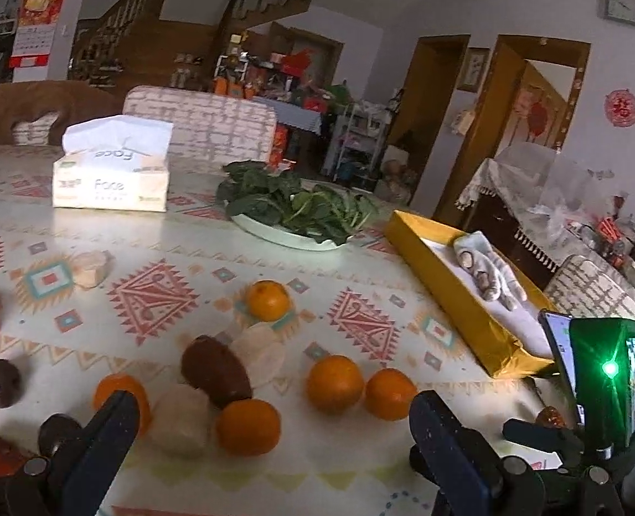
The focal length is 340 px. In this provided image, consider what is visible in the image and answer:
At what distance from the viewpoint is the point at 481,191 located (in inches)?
64.08

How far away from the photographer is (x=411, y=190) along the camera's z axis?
10.428 ft

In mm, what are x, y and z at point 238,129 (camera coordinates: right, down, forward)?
(-191, -333, 813)

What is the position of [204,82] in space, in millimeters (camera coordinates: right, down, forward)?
(-867, -1455, 2408)

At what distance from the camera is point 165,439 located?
4.94 inches

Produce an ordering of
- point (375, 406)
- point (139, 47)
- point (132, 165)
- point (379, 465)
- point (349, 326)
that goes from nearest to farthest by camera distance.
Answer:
point (379, 465) < point (375, 406) < point (349, 326) < point (132, 165) < point (139, 47)

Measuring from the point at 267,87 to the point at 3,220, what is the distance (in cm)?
271.9

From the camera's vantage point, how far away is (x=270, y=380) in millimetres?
204

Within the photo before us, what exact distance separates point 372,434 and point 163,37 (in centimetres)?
408.1

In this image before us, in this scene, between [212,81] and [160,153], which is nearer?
[160,153]

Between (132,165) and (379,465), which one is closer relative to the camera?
(379,465)

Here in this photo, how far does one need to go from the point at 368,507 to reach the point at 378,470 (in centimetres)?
2.6

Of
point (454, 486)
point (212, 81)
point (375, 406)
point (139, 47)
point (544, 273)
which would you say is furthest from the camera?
point (139, 47)

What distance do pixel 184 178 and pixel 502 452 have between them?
516mm

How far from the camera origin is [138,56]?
280.7 cm

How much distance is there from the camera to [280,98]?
101.85 inches

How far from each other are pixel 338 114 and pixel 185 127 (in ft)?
10.596

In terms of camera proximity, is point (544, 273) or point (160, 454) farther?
point (544, 273)

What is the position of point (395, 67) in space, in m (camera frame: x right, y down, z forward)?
(1.004, -2.331, 3.627)

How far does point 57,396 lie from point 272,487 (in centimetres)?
12.6

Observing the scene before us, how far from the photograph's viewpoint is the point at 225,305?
254mm

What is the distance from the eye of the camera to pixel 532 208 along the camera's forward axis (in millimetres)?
1215

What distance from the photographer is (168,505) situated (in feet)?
0.366
